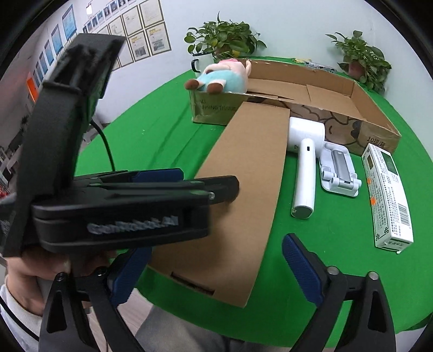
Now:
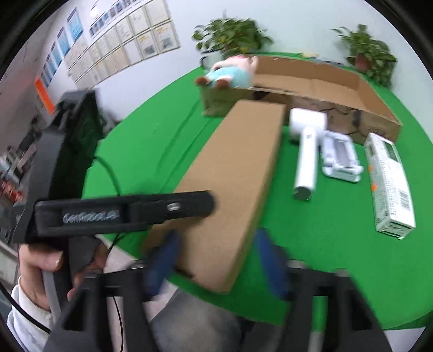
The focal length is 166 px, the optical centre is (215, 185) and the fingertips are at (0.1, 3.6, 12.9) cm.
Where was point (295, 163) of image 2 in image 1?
[293, 177]
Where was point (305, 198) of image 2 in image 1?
[305, 217]
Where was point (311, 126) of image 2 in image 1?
[311, 136]
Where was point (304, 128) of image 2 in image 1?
[303, 139]
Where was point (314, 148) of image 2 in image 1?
[313, 161]
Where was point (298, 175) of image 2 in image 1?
[298, 191]
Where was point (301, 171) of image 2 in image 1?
[301, 186]
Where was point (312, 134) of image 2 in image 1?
[311, 145]
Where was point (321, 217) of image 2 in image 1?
[320, 236]
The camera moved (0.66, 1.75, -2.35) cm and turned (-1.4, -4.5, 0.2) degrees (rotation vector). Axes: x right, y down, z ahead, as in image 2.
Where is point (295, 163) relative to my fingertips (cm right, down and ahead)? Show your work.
Same point in image 1: (293, 177)
Lens distortion: too large to triangulate
Depth by eye ≈ 25.7 cm
Right of the camera ≈ 13.6 cm
Down from the camera ≈ -3.7 cm
Offset = (right, down, depth) - fingertips = (13.6, -3.7, 25.7) - (0.1, 3.6, 12.9) = (13.5, -7.3, 12.8) cm
Would closing now pinch that exact spot? no
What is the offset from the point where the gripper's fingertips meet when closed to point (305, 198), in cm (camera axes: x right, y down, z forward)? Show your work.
Same point in image 1: (305, 217)
Lens distortion: large, but it has little effect on this depth
Corrected for the turn = (305, 217) rotated by (1.4, 4.5, -0.2) degrees = (322, 214)
Shift in x = 322 - 305 = 17 px
Pixels from centre = 322 - 215 = 107 px
Depth = (focal length * move right - pixels from centre * move ahead) / shift = (166 * 0.66 - 107 * (-2.35)) / 17 = (109.56 - (-251.45)) / 17 = 361.01 / 17 = 21.2 cm
Right of the camera ≈ 12.9 cm
Down from the camera ≈ 2.0 cm
Offset = (right, down, depth) - fingertips = (12.9, 2.0, 21.2) - (0.1, 3.6, 12.9) = (12.8, -1.6, 8.3) cm
Would closing now pinch that exact spot? no
